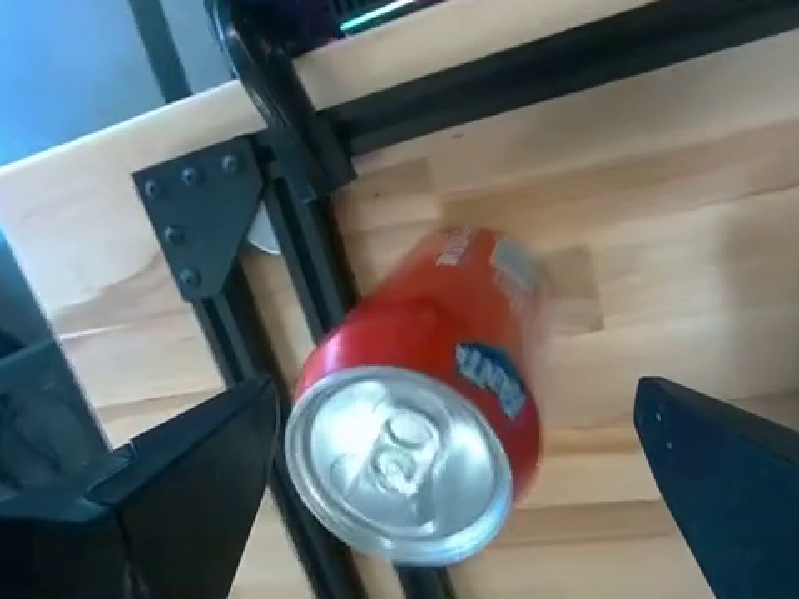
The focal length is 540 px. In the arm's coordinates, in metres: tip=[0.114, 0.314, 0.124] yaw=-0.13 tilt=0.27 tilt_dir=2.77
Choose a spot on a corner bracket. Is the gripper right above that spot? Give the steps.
Corner bracket: pixel (207, 217)
Where the gripper would land: (466, 385)
Gap right in the picture ≈ -0.127 m
Gap up in the picture ≈ 0.021 m
Picture right, in the arm's axes = (cos(yaw), sin(yaw)) = (cos(-0.13), sin(-0.13)) = (0.992, -0.130)
Picture up, in the arm's axes = (-sin(yaw), cos(yaw)) = (0.130, 0.992)
Move = gap right × picture right + gap up × picture up = -0.127 × (0.992, -0.130) + 0.021 × (0.130, 0.992) = (-0.123, 0.037) m
Target = tip + move = (0.114, 0.314) + (-0.123, 0.037) = (-0.009, 0.351) m
Distance to move = √((-0.123)² + 0.037²) = 0.128 m
Lined up (within 0.02 m)? 0.128 ≥ 0.02, so no
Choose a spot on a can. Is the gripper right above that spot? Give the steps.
Can: pixel (415, 423)
Where the gripper would land: (466, 385)
Gap right in the picture ≈ -0.011 m
Gap up in the picture ≈ -0.010 m
Picture right, in the arm's axes = (cos(yaw), sin(yaw)) = (cos(-0.13), sin(-0.13)) = (0.992, -0.130)
Picture up, in the arm's axes = (-sin(yaw), cos(yaw)) = (0.130, 0.992)
Move = gap right × picture right + gap up × picture up = -0.011 × (0.992, -0.130) + (-0.010) × (0.130, 0.992) = (-0.012, -0.008) m
Target = tip + move = (0.114, 0.314) + (-0.012, -0.008) = (0.102, 0.306) m
Distance to move = √((-0.012)² + (-0.008)²) = 0.014 m
Lined up (within 0.02 m)? 0.014 < 0.02, so yes
